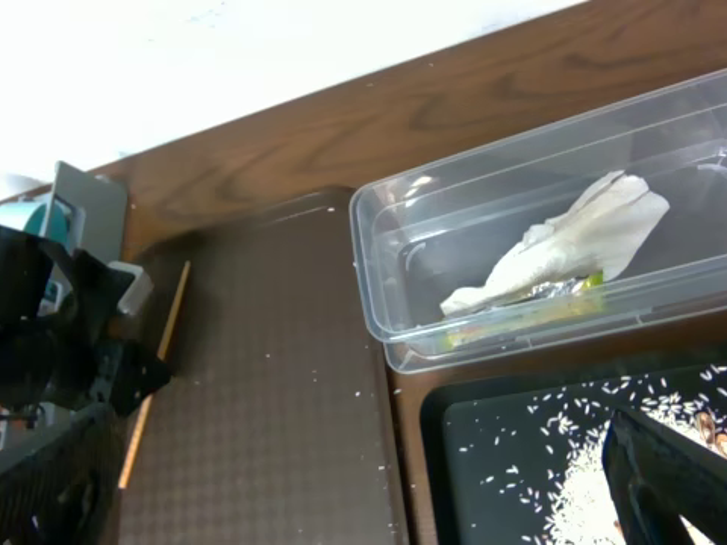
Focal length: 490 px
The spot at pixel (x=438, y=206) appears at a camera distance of 436 mm.
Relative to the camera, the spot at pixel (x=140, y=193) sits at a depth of 634 mm.
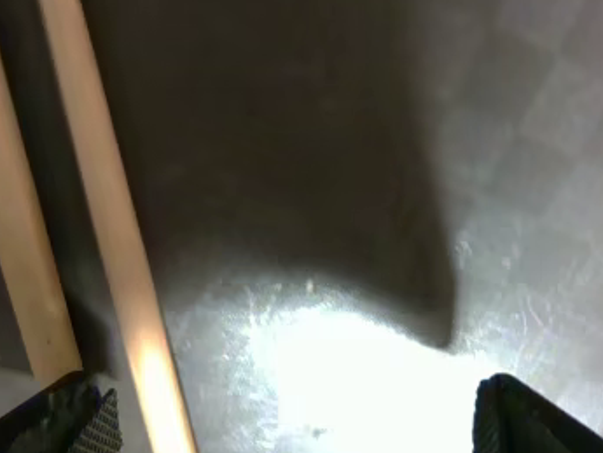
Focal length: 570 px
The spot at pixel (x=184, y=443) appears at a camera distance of 106 mm.
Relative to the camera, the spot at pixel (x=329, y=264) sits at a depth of 98 mm.
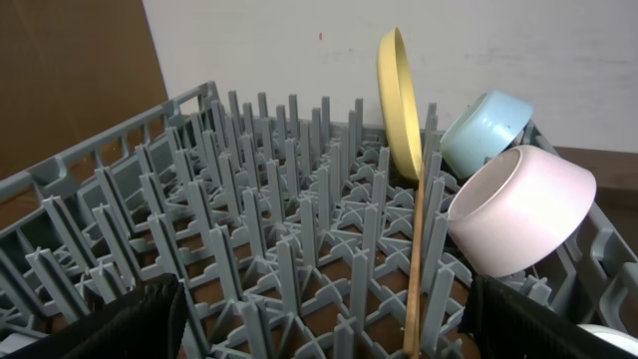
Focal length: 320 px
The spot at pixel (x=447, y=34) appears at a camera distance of 510 mm.
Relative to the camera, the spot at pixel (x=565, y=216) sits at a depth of 213 mm.
